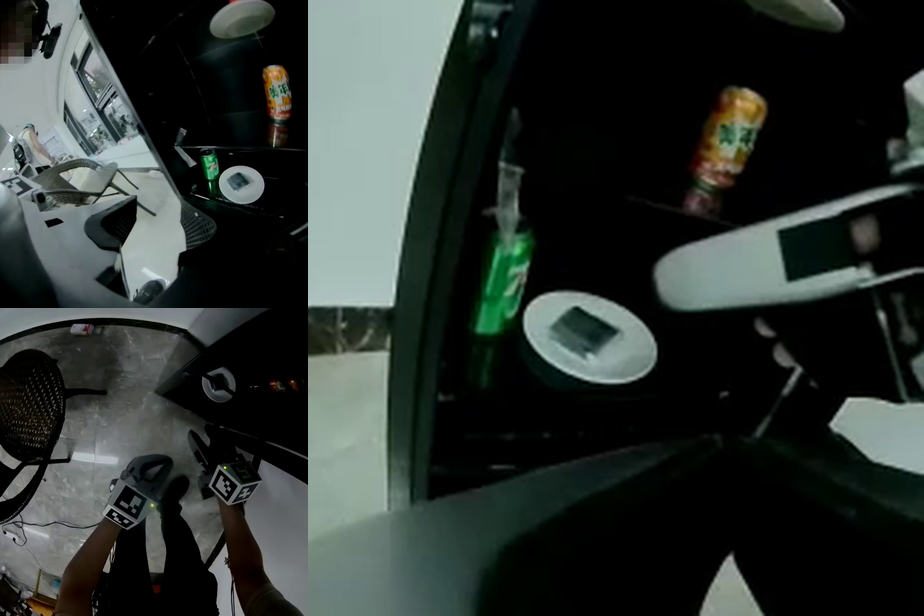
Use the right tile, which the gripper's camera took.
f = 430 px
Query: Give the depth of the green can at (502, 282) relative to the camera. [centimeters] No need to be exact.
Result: 40 centimeters
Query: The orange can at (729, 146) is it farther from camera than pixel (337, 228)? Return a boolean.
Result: false
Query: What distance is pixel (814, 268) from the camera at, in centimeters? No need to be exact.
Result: 14 centimeters
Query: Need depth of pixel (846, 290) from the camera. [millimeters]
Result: 140 millimeters
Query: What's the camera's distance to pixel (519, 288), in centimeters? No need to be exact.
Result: 41 centimeters
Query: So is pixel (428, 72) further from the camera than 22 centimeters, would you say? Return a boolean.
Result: true
